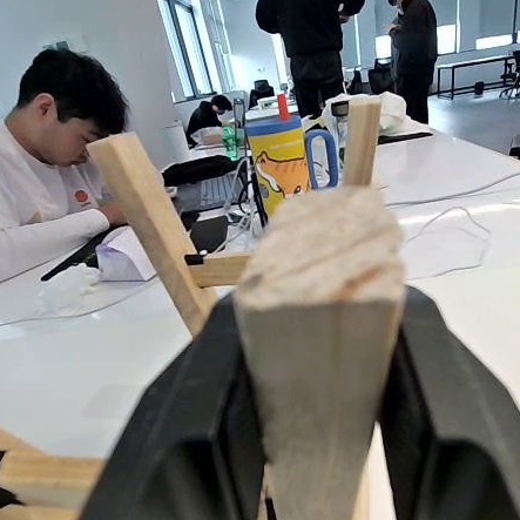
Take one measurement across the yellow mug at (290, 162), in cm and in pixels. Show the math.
Real span ~ 13.3 cm
Endpoints: (255, 171), (336, 151)
Apparent span = sqrt((336 - 255)**2 + (171 - 151)**2) = 83 px
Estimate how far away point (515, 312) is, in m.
0.374
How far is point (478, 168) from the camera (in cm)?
83.8
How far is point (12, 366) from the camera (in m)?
0.436
